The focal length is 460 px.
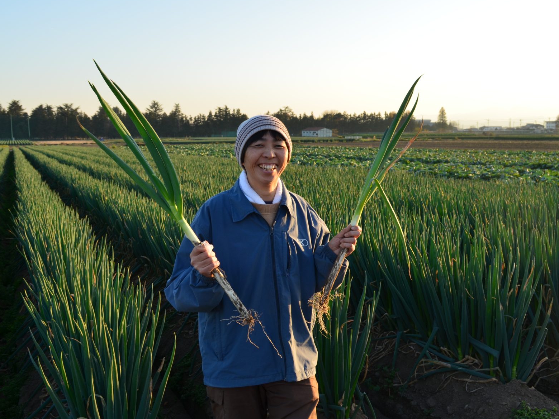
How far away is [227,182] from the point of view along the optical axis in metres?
7.94

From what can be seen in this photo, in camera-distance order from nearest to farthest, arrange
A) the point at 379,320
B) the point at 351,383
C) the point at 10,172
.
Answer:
the point at 351,383, the point at 379,320, the point at 10,172

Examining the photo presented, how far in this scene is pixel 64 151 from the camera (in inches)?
1165

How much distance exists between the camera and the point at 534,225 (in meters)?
3.77

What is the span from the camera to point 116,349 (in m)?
2.02

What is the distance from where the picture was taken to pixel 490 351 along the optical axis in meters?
2.30

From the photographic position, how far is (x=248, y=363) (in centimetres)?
164

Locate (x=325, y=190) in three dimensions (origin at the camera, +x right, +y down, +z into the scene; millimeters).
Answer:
(599, -251, 6114)

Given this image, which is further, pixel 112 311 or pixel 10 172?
pixel 10 172

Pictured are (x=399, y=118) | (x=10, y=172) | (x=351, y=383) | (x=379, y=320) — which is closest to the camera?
(x=399, y=118)

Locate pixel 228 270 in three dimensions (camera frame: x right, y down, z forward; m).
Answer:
(-0.19, 0.22, 1.71)

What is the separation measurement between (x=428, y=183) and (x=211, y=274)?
6.03 m

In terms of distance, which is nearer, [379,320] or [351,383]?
[351,383]

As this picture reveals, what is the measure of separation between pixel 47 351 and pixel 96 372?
4.87 feet

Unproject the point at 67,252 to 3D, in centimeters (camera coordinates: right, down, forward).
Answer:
(-151, 30, 328)

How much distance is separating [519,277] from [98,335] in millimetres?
2552

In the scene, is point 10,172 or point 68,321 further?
point 10,172

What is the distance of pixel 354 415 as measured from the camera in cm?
214

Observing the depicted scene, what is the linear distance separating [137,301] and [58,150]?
35654mm

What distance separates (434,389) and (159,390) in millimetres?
1537

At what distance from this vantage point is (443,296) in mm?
2468

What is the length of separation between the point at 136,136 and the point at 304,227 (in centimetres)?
7653

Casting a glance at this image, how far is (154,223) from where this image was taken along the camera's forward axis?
13.8ft
